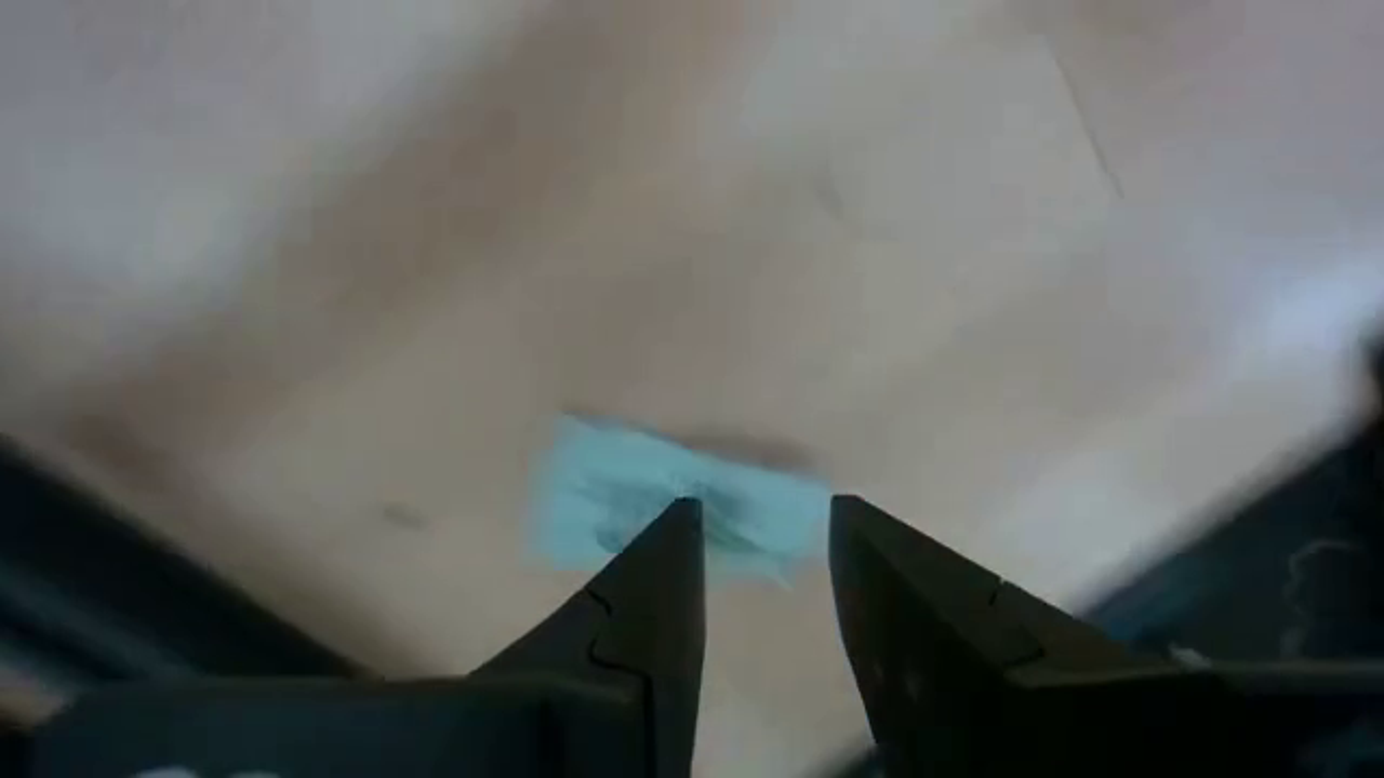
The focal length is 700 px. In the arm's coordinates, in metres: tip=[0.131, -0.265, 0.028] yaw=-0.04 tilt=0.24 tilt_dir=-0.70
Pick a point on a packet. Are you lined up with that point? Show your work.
Packet: at (647, 493)
Spot straight below the gripper: (708, 391)
Error right in the picture ≈ -0.014 m
Error up in the picture ≈ -0.023 m
Picture right, in the arm's axes = (cos(yaw), sin(yaw)) = (cos(-0.04), sin(-0.04)) = (0.999, -0.040)
Picture up, in the arm's axes = (-sin(yaw), cos(yaw)) = (0.040, 0.999)
Move = error right × picture right + error up × picture up = -0.014 × (0.999, -0.040) + (-0.023) × (0.040, 0.999) = (-0.015, -0.022) m
Goal = tip + move = (0.131, -0.265) + (-0.015, -0.022) = (0.116, -0.287) m
Length of the move = √((-0.015)² + (-0.022)²) = 0.027 m
Lined up (within 0.02 m)? 0.027 ≥ 0.02, so no
